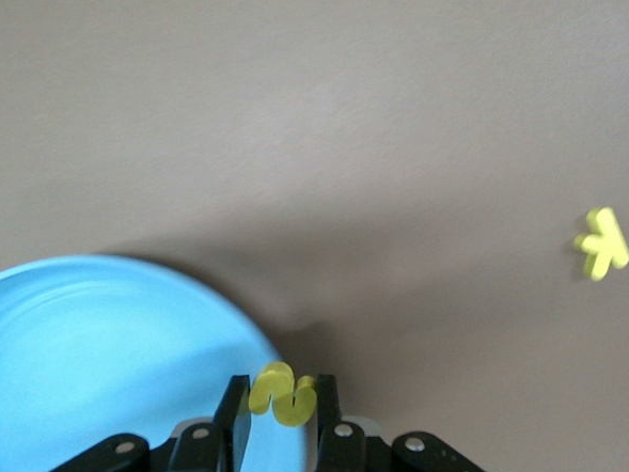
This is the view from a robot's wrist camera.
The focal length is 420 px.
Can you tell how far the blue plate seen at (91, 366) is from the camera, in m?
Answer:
roughly 0.207 meters
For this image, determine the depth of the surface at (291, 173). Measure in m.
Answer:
roughly 0.210 meters
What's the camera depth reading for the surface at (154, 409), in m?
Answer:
roughly 0.211 meters
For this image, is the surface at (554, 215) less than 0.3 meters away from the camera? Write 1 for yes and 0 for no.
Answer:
1
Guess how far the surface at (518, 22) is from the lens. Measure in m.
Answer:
roughly 0.210 meters
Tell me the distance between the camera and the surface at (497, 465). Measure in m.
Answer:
roughly 0.235 meters
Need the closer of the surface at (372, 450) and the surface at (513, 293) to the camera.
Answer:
the surface at (372, 450)
